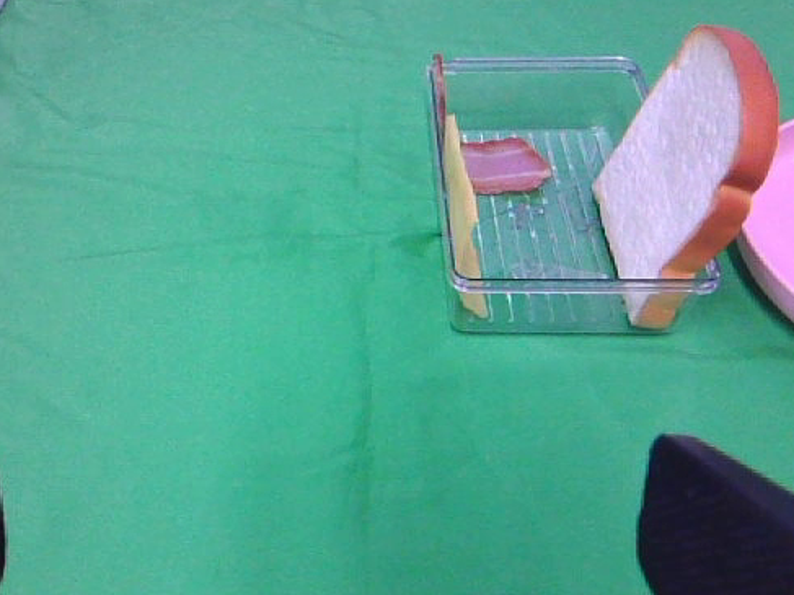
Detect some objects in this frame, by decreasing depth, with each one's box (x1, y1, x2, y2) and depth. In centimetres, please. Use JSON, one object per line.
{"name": "pink ham slice", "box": [461, 137, 551, 194], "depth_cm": 51.7}
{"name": "yellow cheese slice", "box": [443, 114, 489, 318], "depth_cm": 41.5}
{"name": "bread slice", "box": [593, 26, 779, 329], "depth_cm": 40.1}

